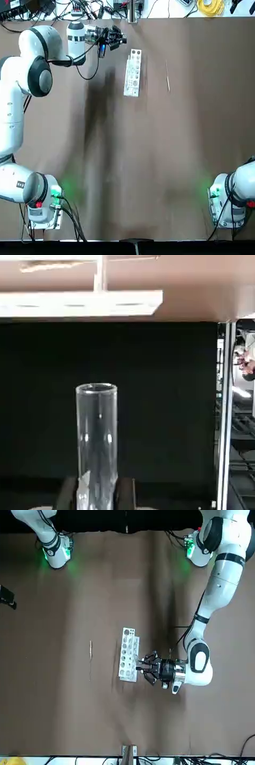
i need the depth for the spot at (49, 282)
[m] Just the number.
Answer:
0.57
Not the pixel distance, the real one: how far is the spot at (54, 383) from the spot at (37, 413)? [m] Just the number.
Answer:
0.17
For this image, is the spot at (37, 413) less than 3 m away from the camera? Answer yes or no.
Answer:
yes
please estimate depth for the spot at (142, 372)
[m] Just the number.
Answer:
1.40
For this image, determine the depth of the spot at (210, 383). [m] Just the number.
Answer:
1.38
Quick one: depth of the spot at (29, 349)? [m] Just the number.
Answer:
1.43
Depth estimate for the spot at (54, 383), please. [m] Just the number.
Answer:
1.43
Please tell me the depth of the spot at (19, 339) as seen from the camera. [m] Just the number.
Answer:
1.43
